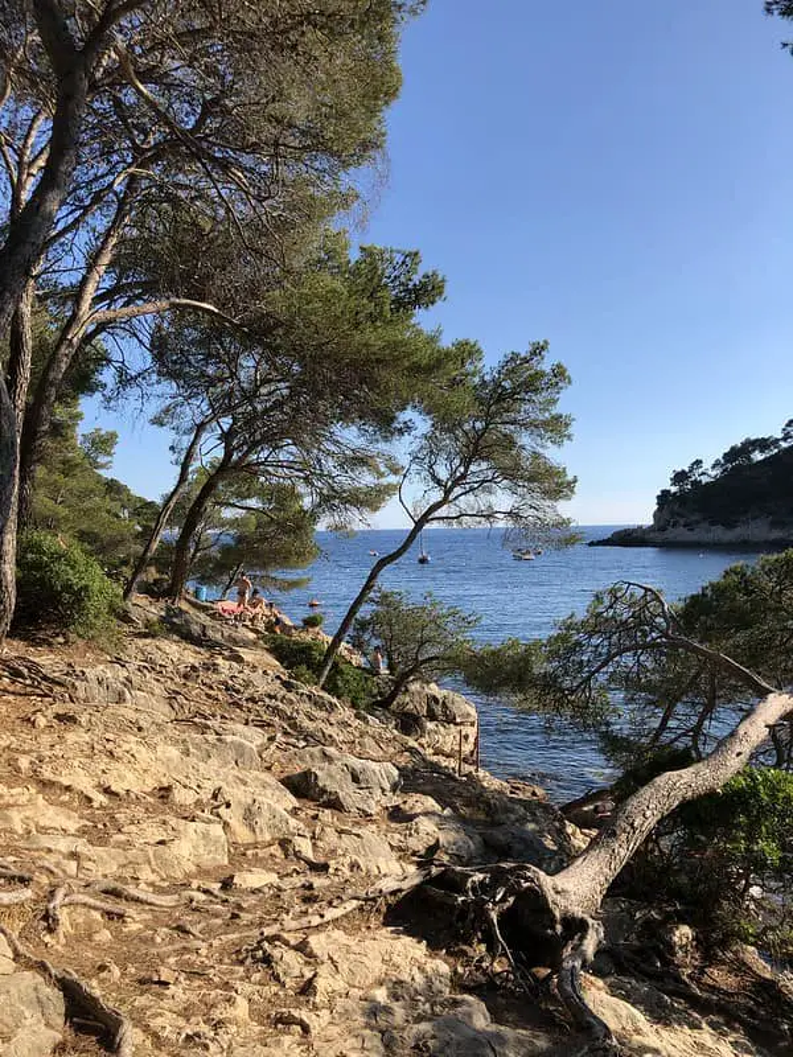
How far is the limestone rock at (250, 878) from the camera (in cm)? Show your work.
Opposite edges: (222, 887), (277, 874)
Physical size ≈ 33.7 cm
Size in pixels = √((277 − 222)² + (887 − 874)²) = 57 px
Focal length ≈ 640 px
Distance = focal length × physical size / size in pixels = 640 × 33.7 / 57 = 378.4 cm
